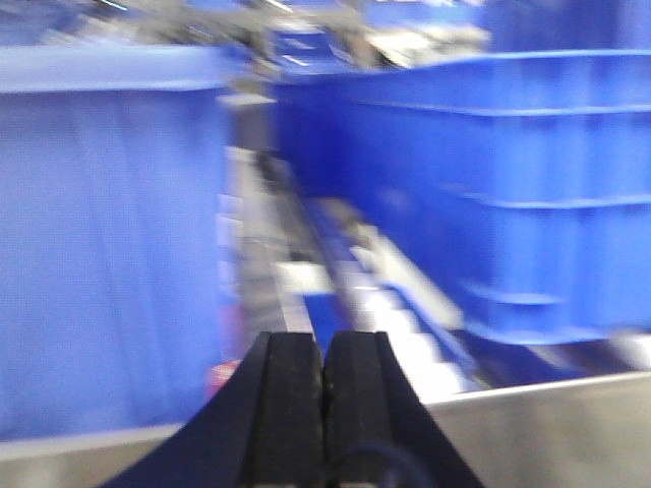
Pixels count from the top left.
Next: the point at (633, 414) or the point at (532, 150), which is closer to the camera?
point at (633, 414)
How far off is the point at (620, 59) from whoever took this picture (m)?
0.254
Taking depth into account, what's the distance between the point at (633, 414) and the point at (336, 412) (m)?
0.211
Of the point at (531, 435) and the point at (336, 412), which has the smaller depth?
point at (336, 412)
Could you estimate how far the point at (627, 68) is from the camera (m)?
0.255
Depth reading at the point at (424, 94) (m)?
0.363
